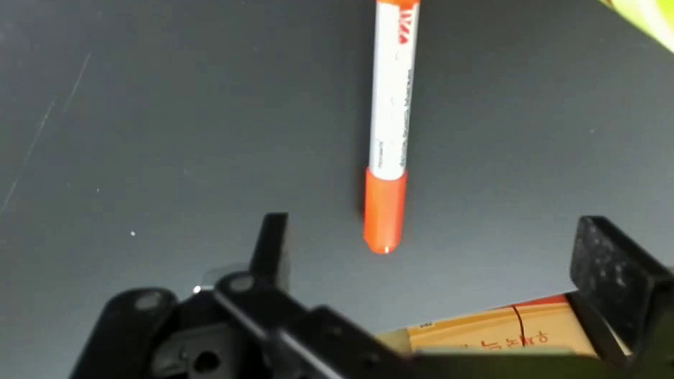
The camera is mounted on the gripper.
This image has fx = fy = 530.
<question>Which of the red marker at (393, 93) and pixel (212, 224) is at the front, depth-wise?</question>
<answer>red marker at (393, 93)</answer>
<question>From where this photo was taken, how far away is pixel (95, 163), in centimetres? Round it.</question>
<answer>25</answer>
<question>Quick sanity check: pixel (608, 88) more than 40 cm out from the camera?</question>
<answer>no</answer>
